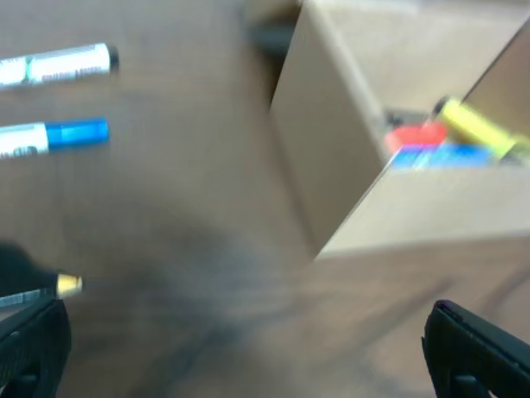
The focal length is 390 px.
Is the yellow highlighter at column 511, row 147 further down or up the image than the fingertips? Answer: up
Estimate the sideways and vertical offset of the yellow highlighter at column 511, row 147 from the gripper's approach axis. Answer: right 20.1 cm, then down 2.9 cm
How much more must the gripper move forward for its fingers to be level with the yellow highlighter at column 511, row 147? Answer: about 20.0 cm
